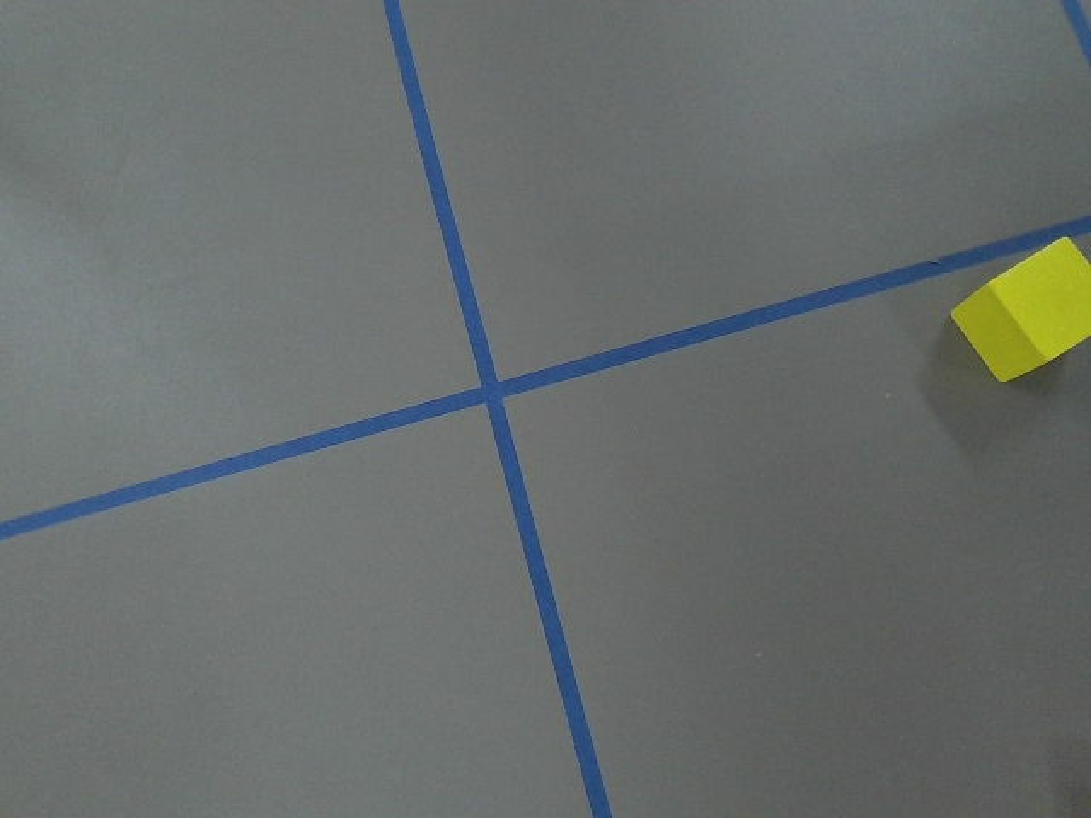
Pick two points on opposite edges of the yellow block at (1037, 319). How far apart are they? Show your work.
Physical size ≈ 5.0 cm
Edges: (1007, 271), (1060, 356)
Size in the image = √((1060 − 1007)² + (356 − 271)²) = 100 px
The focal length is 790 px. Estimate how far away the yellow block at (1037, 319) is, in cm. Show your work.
Distance from the camera = focal length × physical size / size in the image = 790 × 5.0 / 100 = 39.5 cm
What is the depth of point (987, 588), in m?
0.42
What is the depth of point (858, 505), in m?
0.44
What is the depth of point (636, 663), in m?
0.43
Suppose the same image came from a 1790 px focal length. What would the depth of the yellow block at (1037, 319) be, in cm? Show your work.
Distance from the camera = focal length × physical size / size in the image = 1790 × 5.0 / 100 = 89.5 cm
